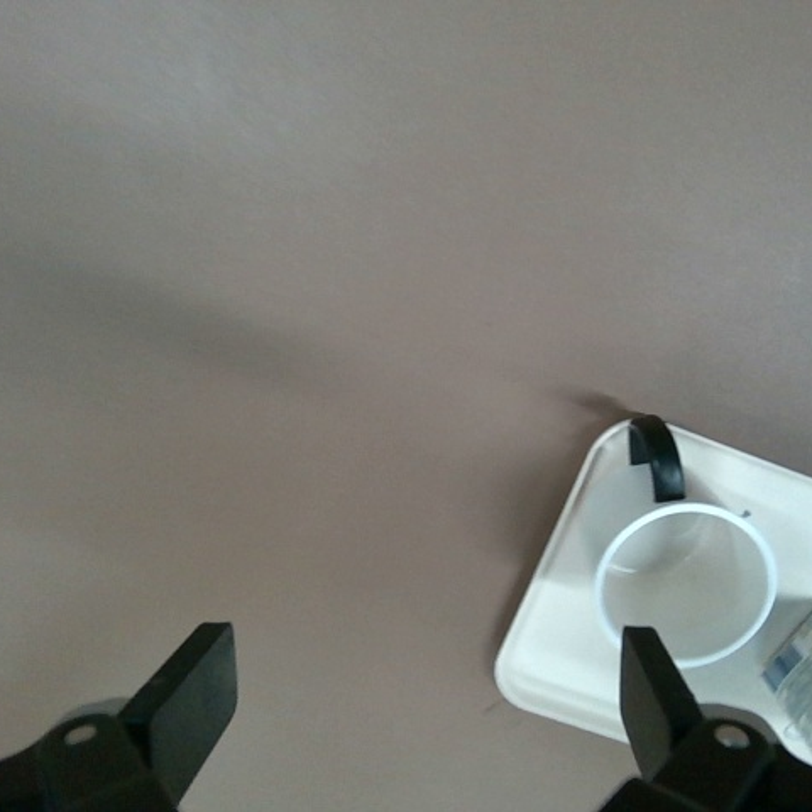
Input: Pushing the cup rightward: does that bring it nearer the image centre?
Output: No.
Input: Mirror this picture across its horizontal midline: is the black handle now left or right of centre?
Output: Right.
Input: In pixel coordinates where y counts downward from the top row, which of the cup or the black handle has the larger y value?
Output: The cup.
